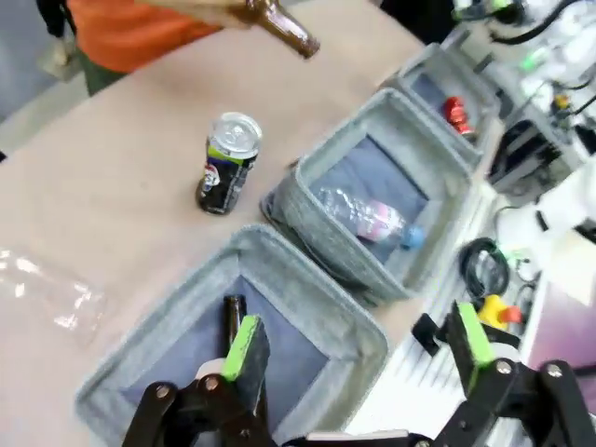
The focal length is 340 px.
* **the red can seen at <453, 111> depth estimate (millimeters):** 648
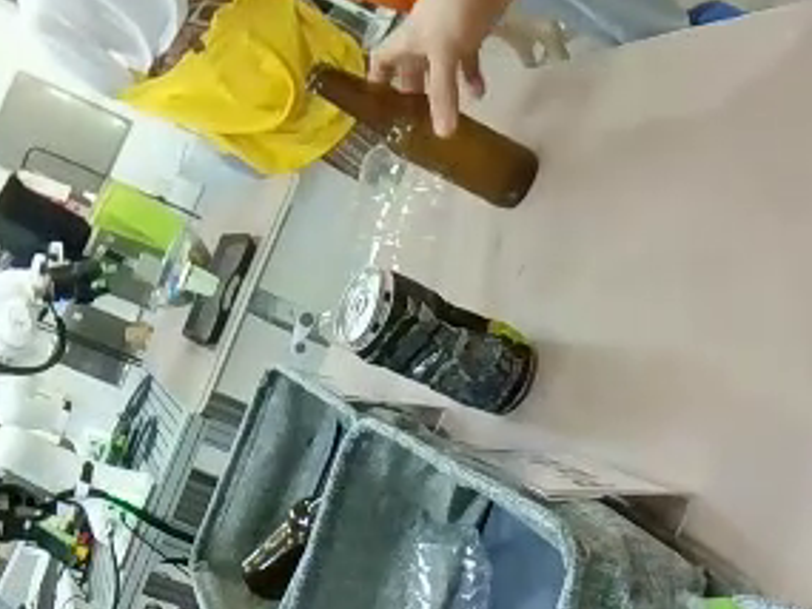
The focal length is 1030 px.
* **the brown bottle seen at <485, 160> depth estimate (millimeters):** 792
